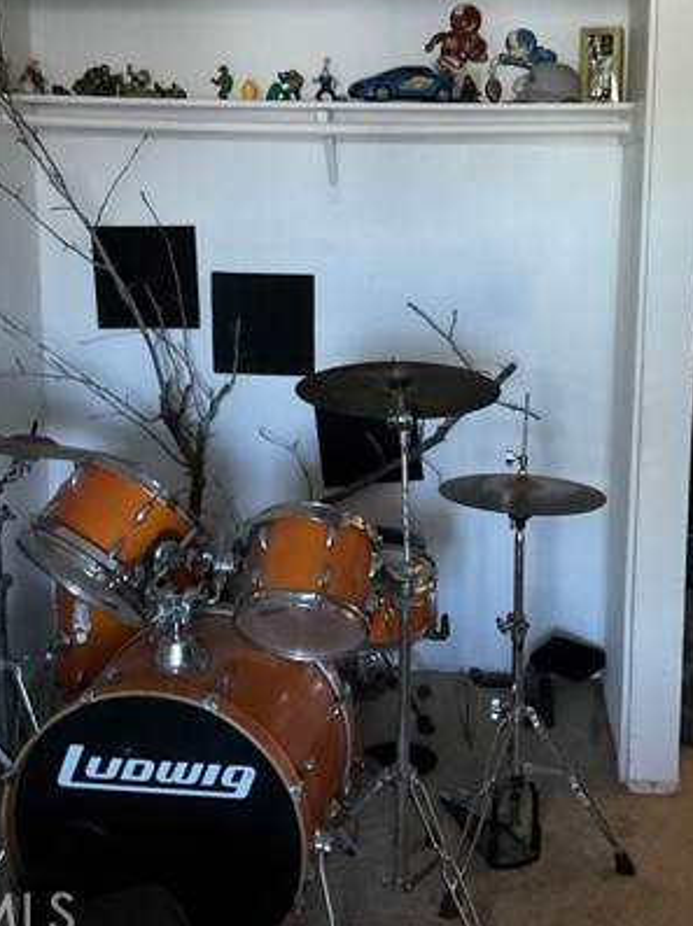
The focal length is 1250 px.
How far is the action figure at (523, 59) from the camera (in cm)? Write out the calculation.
Edge pixels: (488, 91), (541, 45)
Physical size ≈ 18.9 cm
Size in the image = √((541 - 488)² + (91 - 45)²) = 70 px
Distance = focal length × physical size / size in the image = 1250 × 18.9 / 70 = 337.5 cm
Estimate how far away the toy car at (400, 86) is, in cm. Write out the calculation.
Edge pixels: (349, 86), (453, 86)
Physical size ≈ 27.9 cm
Size in the image = 453 - 349 = 104 px
Distance = focal length × physical size / size in the image = 1250 × 27.9 / 104 = 335.3 cm
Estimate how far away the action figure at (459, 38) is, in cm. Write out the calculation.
Edge pixels: (458, 4), (458, 73)
Physical size ≈ 18.6 cm
Size in the image = 73 - 4 = 69 px
Distance = focal length × physical size / size in the image = 1250 × 18.6 / 69 = 337.0 cm
